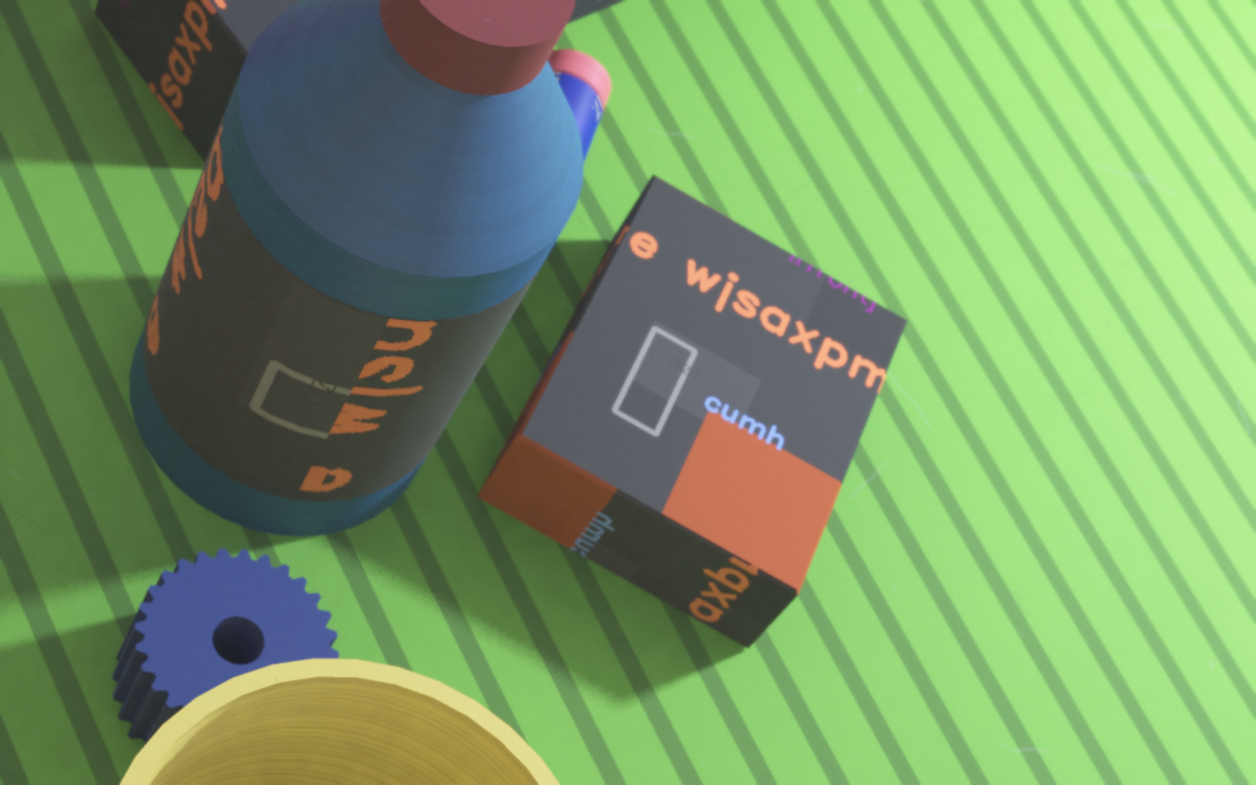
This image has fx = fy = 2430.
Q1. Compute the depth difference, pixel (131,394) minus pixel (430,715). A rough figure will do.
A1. My estimate is 111 millimeters.

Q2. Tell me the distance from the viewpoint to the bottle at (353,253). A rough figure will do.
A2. The depth is 413 millimeters.

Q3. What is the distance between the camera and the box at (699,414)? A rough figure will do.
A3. Roughly 511 millimeters.

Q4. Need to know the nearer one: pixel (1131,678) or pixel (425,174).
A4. Should be pixel (425,174).

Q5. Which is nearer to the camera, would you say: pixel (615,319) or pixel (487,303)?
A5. Pixel (487,303), by the look of it.

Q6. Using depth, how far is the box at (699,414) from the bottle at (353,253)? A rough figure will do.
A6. Looks like 119 millimeters.

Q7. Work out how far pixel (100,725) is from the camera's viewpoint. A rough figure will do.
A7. I'd say 456 millimeters.

